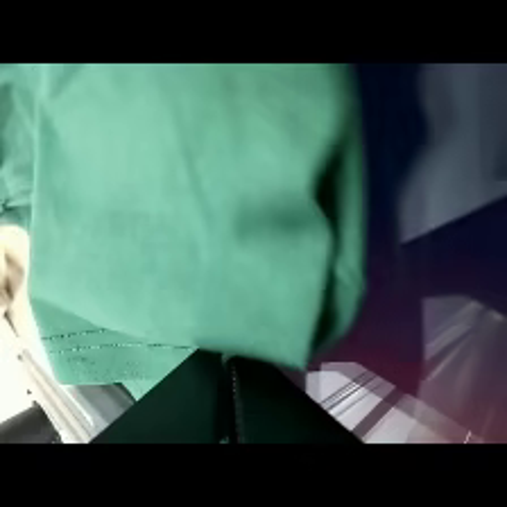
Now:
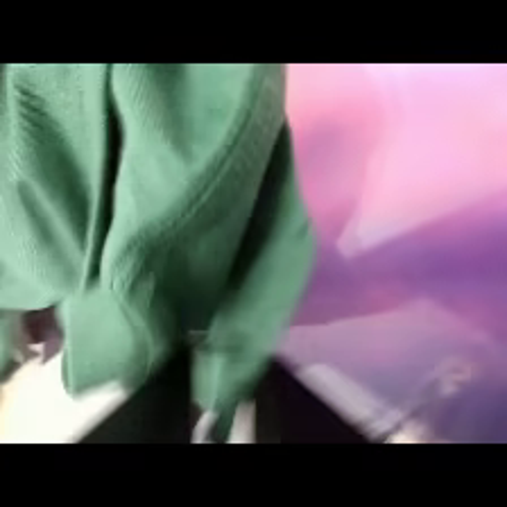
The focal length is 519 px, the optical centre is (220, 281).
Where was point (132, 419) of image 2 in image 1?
on the gripper
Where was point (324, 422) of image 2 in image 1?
on the gripper
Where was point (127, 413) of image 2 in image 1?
on the gripper
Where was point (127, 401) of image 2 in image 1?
on the gripper
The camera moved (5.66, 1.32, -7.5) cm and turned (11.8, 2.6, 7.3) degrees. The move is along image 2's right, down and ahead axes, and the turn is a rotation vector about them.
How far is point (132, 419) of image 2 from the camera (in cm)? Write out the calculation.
In image 1: it moves with the camera, so can't triangulate
Depth ≈ 12.9 cm
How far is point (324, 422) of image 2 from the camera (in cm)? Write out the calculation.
In image 1: it moves with the camera, so can't triangulate
Depth ≈ 13.1 cm
